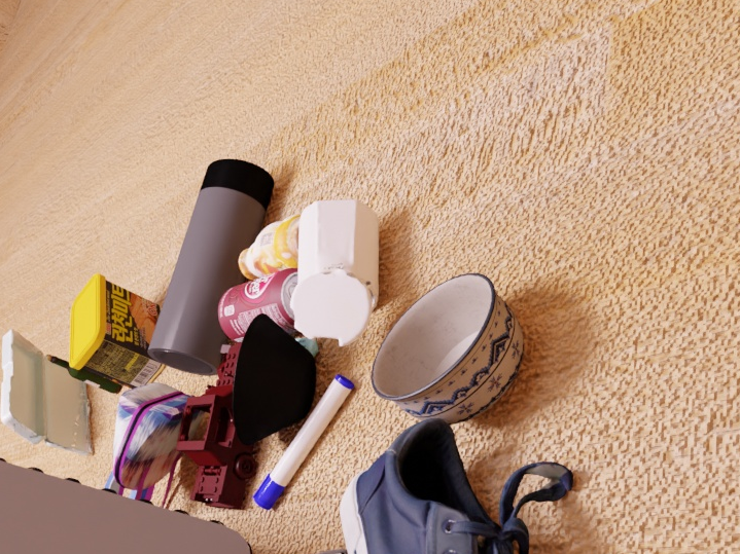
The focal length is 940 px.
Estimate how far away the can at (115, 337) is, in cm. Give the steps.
Edge pixels: (103, 275), (103, 378)
Physical span ≈ 13.3 cm
Apparent span = 378 - 275 = 103 px
Distance from the camera = focal length × physical span / apparent span = 940 × 13.3 / 103 = 121.4 cm
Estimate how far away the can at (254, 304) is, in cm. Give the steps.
Edge pixels: (217, 311), (292, 311)
Physical span ≈ 7.6 cm
Apparent span = 292 - 217 = 75 px
Distance from the camera = focal length × physical span / apparent span = 940 × 7.6 / 75 = 95.3 cm
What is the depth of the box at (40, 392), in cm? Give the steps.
Edge pixels: (8, 331), (89, 453)
Physical span ≈ 20.3 cm
Apparent span = √((89 - 8)² + (453 - 331)²) = 146 px
Distance from the camera = focal length × physical span / apparent span = 940 × 20.3 / 146 = 130.7 cm
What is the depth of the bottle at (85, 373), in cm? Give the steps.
Edge pixels: (48, 359), (121, 390)
Physical span ≈ 10.6 cm
Apparent span = √((121 - 48)² + (390 - 359)²) = 79 px
Distance from the camera = focal length × physical span / apparent span = 940 × 10.6 / 79 = 126.1 cm
